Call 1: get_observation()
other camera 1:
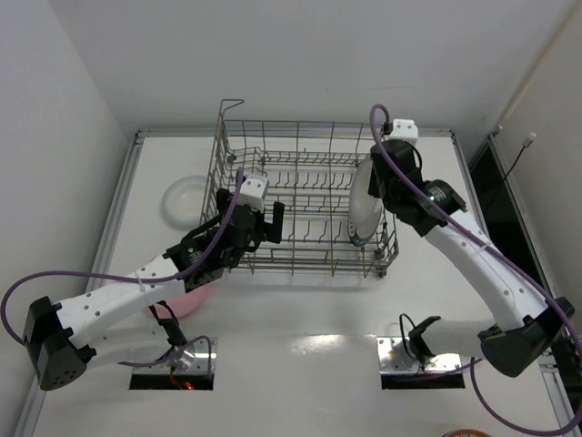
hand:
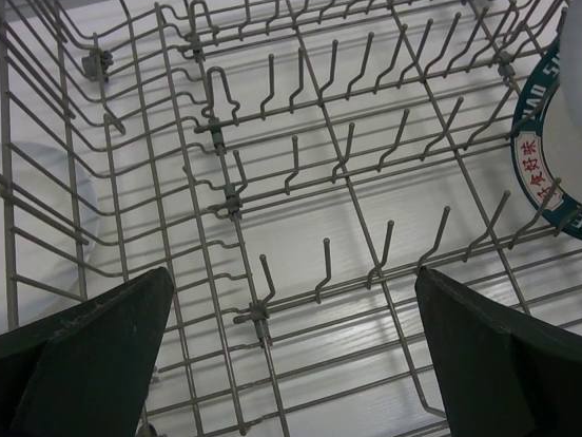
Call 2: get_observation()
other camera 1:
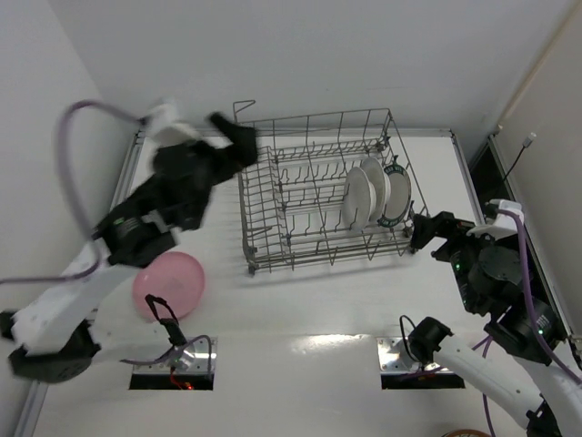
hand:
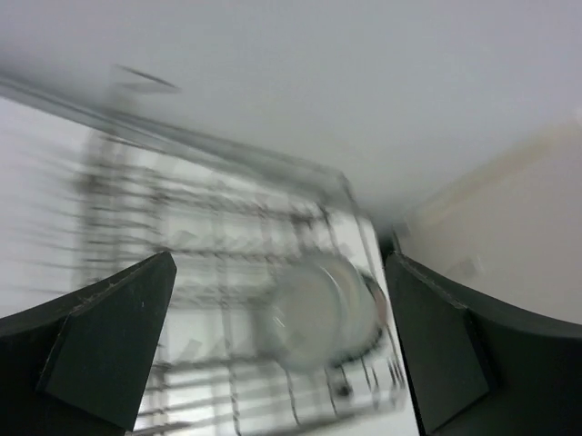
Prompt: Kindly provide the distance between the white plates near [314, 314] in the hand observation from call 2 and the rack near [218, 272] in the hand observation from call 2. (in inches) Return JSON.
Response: {"answer_in": 7.3}

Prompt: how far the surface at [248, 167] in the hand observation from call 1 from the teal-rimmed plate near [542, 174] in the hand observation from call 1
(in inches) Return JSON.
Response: {"answer_in": 10.8}

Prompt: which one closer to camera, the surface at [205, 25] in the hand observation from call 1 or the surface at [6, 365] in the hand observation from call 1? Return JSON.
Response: {"answer": "surface at [6, 365] in the hand observation from call 1"}

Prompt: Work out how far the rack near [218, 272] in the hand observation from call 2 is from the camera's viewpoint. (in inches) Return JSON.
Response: {"answer_in": 25.1}

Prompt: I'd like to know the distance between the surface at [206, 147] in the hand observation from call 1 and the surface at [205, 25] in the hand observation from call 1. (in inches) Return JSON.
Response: {"answer_in": 6.1}

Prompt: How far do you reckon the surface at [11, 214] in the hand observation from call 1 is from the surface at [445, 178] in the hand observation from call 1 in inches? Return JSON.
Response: {"answer_in": 13.9}

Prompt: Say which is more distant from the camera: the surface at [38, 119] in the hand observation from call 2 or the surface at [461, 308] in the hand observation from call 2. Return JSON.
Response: {"answer": "surface at [38, 119] in the hand observation from call 2"}

